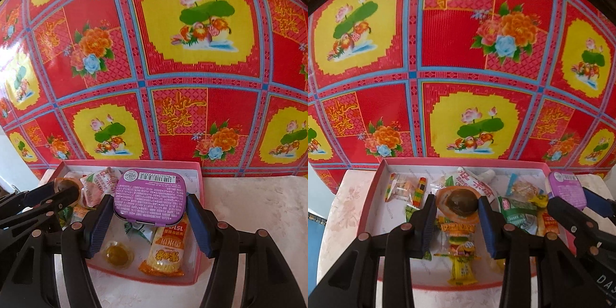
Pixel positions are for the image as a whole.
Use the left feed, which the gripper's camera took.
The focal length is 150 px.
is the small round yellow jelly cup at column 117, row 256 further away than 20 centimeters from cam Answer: no
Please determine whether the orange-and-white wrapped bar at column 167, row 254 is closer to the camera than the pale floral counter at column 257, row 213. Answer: yes
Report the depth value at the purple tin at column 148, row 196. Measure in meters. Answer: 0.108
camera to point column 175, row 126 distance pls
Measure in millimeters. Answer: 185
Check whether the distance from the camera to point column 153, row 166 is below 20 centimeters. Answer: no
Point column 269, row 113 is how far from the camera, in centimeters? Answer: 13.9
